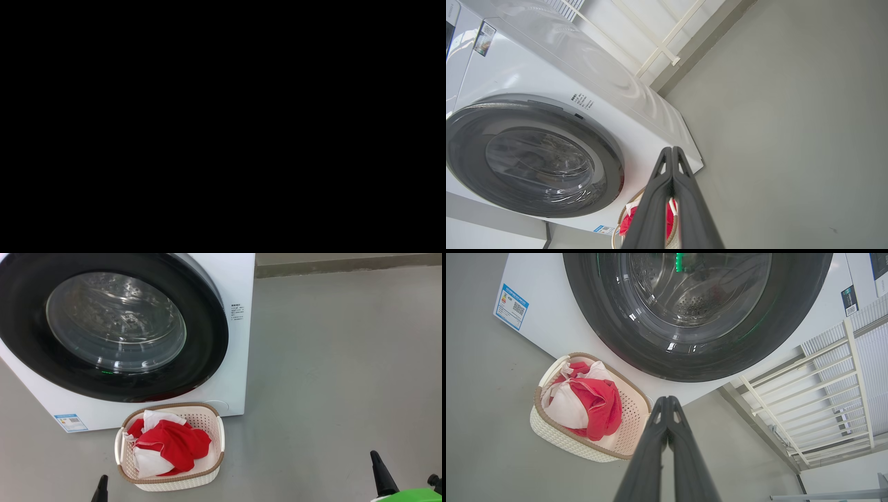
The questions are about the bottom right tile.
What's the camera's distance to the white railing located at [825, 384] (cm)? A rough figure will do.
About 153 centimetres from the camera.

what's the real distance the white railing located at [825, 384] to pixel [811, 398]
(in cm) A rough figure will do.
Best guess: 22 centimetres.

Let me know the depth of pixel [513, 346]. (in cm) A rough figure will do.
It's 49 centimetres away.

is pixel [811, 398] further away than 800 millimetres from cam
Yes

